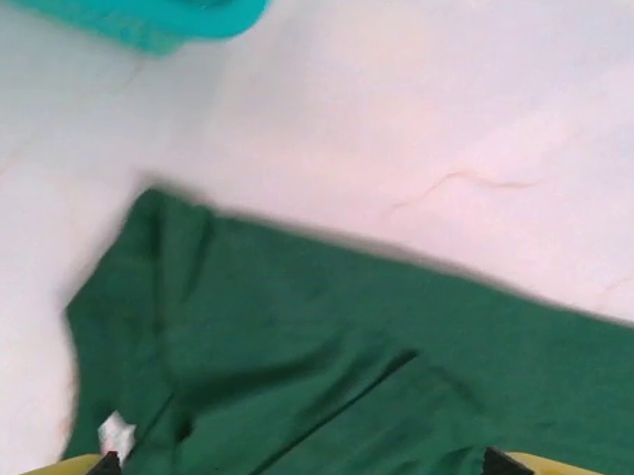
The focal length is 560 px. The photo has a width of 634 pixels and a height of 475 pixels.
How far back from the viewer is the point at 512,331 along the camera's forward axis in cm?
38.4

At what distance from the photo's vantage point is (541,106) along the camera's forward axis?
0.434 metres

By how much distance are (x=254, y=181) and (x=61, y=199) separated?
0.112m

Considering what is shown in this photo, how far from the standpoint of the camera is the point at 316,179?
1.176ft

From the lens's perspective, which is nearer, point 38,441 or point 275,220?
point 38,441

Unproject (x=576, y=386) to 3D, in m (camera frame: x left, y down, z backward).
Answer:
(-0.186, 0.107, -0.396)

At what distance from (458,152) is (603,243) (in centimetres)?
14.0

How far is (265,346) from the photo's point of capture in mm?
323

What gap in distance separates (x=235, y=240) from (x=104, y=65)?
12.7 centimetres

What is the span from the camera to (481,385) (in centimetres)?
36.8

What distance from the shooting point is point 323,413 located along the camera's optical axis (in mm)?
327

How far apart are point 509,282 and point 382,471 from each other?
160 millimetres

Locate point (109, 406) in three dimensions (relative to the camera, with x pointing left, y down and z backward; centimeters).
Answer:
(11.3, 9.2, -28.9)

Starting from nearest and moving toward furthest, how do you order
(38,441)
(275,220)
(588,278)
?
(38,441)
(275,220)
(588,278)

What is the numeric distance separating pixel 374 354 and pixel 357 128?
0.148m

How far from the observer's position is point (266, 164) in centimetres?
34.9

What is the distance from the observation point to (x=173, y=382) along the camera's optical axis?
303 mm

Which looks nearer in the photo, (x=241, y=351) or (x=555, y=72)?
(x=241, y=351)

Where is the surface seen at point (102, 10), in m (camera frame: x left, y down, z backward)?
(0.093, -0.098, -0.242)

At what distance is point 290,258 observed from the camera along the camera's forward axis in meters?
0.338

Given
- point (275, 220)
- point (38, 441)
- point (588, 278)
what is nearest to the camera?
point (38, 441)

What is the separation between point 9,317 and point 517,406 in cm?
32.3
